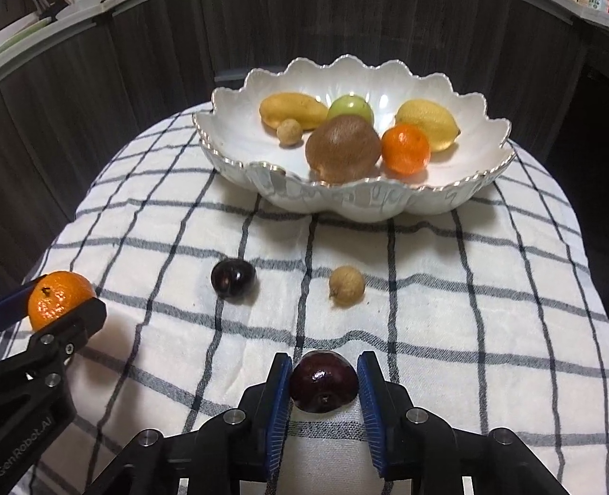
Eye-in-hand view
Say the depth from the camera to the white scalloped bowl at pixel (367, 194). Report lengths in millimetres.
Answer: approx. 156 mm
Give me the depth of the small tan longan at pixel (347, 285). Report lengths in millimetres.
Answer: approx. 171 mm
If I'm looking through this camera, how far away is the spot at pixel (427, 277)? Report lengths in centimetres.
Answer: approx. 19 cm
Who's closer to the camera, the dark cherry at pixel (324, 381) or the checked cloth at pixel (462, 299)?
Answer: the dark cherry
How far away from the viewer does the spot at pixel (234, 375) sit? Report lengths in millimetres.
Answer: approx. 153 mm
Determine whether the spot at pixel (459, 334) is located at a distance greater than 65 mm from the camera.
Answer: yes
